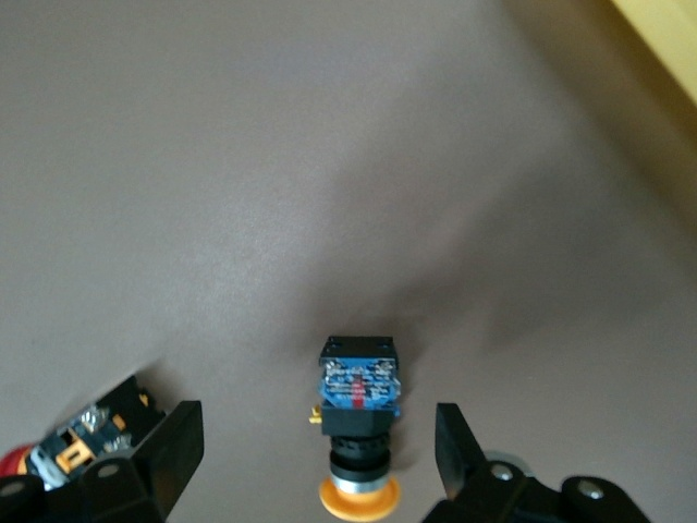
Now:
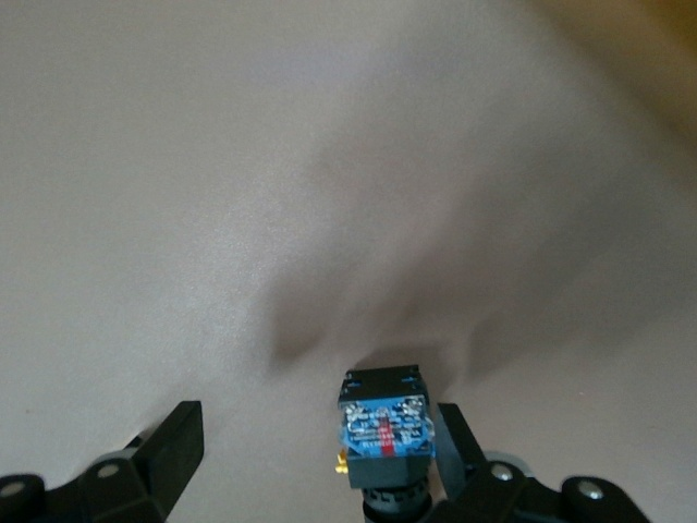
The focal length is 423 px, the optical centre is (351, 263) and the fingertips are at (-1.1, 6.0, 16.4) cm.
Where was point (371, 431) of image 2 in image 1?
[345, 386]
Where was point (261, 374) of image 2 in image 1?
[253, 330]
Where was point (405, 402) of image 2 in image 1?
[378, 363]
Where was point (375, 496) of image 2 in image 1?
[342, 444]
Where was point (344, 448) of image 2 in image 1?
[320, 400]
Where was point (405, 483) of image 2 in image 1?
[369, 434]
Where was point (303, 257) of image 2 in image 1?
[303, 230]
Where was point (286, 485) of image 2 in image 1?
[263, 433]
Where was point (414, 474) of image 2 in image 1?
[378, 427]
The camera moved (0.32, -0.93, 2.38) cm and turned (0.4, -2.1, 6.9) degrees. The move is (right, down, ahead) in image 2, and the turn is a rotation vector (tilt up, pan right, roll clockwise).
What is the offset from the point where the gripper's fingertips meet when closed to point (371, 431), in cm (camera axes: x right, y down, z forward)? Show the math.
In image 1: (345, 386)
Lens distortion: small
Corrected for the turn = (345, 386) rotated by (-0.4, 2.1, -6.9) degrees = (376, 388)
Disparity in y = 388 − 431 = -43 px
Pixels from centre = 388 − 263 = 125 px
Depth = (focal length × move down − pixels from centre × move ahead) ÷ disparity = (423 × (-0.93) − 125 × 2.38) ÷ (-43) = (-393.39 − 297.5) ÷ (-43) = -690.89 ÷ (-43) = 16.1 cm
Right of the camera = (x − centre x) × depth ÷ focal length = (371 − 351) × 16.1 ÷ 423 = 0.8 cm
Down from the camera = (y − centre y) × depth ÷ focal length = (431 − 263) × 16.1 ÷ 423 = 6.4 cm
From the fingertips = (right, down, depth) − fingertips = (0.8, 6.4, 16.1) − (-1.1, 6.0, 16.4) = (1.9, 0.4, -0.3) cm
Between the fingers? yes
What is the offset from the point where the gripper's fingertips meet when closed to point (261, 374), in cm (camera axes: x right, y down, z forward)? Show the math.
In image 1: (253, 330)
Lens distortion: small
Corrected for the turn = (253, 330) rotated by (-0.4, 2.1, -6.9) degrees = (278, 343)
Disparity in y = 343 − 374 = -31 px
Pixels from centre = 343 − 263 = 80 px
Depth = (focal length × move down − pixels from centre × move ahead) ÷ disparity = (423 × (-0.93) − 80 × 2.38) ÷ (-31) = (-393.39 − 190.4) ÷ (-31) = -583.79 ÷ (-31) = 18.8 cm
Right of the camera = (x − centre x) × depth ÷ focal length = (261 − 351) × 18.8 ÷ 423 = -4.0 cm
Down from the camera = (y − centre y) × depth ÷ focal length = (374 − 263) × 18.8 ÷ 423 = 4.9 cm
From the fingertips = (right, down, depth) − fingertips = (-4.0, 4.9, 18.8) − (-1.1, 6.0, 16.4) = (-2.9, -1.1, 2.4) cm
Between the fingers? no
